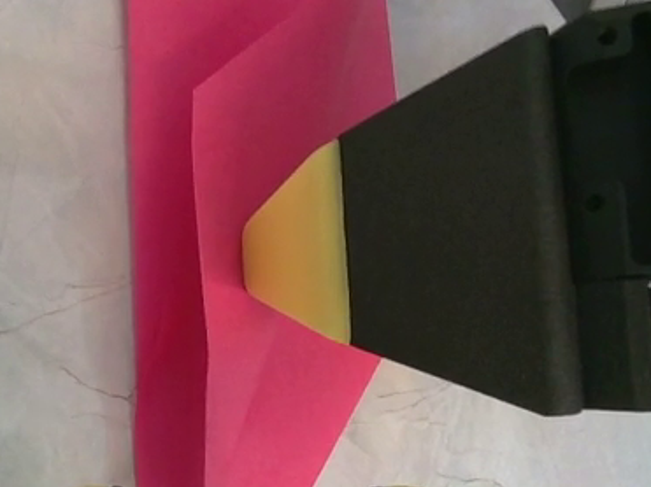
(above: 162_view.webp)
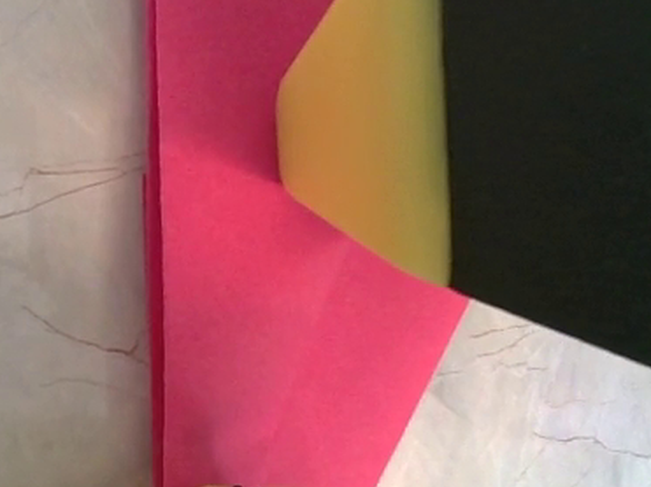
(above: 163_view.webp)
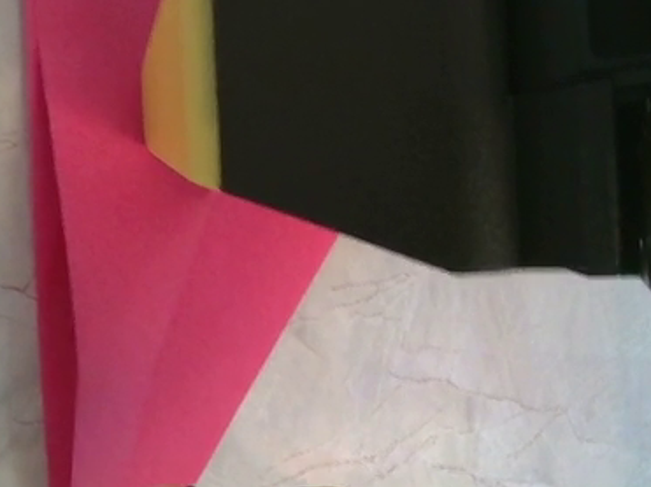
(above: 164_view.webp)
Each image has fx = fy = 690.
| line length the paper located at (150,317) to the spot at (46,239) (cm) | 2.5 |
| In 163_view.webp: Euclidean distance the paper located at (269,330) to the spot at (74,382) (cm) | 3.1 |
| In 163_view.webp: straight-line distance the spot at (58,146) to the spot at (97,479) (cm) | 4.4 |
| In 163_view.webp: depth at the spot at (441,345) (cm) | 13.3 |
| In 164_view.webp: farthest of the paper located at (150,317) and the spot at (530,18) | paper located at (150,317) |
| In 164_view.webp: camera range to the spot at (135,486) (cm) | 12.5 |
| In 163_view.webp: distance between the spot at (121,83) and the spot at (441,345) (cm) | 7.6 |
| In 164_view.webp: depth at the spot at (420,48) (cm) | 7.5 |
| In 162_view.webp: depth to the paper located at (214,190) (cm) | 15.8 |
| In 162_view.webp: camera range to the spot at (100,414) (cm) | 13.9 |
